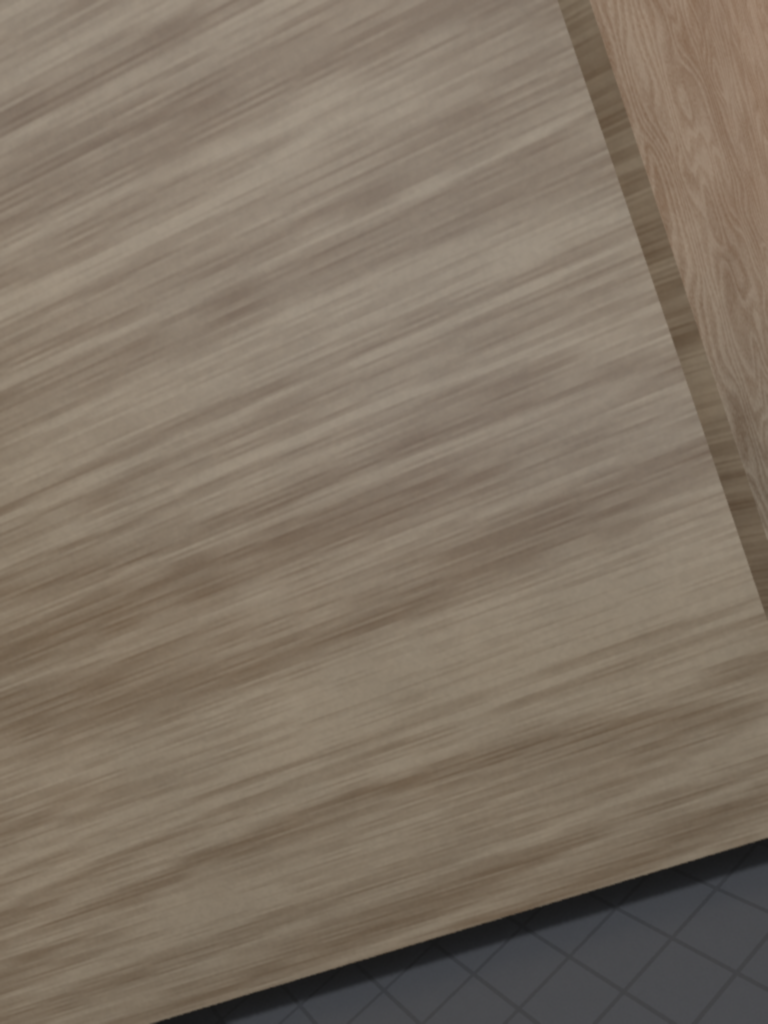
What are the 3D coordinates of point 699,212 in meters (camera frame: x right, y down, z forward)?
(0.044, -0.042, 0.123)

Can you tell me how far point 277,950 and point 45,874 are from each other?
0.035 meters

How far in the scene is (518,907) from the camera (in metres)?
0.121

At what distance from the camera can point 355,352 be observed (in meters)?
0.101

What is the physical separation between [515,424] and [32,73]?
0.066 m

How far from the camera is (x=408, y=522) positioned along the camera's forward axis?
106 mm

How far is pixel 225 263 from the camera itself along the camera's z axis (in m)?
0.099

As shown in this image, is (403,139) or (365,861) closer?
(403,139)

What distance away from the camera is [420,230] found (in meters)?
0.096

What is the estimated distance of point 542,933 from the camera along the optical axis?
0.122m

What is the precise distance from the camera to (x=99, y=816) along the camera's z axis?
4.78 inches

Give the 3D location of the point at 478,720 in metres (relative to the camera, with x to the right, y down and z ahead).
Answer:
(0.012, 0.027, 0.113)

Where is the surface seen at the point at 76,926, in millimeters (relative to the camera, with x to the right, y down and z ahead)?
(-45, 61, 127)

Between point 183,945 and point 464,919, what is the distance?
41mm

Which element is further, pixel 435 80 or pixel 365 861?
pixel 365 861

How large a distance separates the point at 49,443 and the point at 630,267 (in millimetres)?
71

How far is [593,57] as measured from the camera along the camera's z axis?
0.334 feet

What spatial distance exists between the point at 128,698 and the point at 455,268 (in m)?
0.069

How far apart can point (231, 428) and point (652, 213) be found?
57 millimetres

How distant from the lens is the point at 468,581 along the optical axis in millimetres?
108
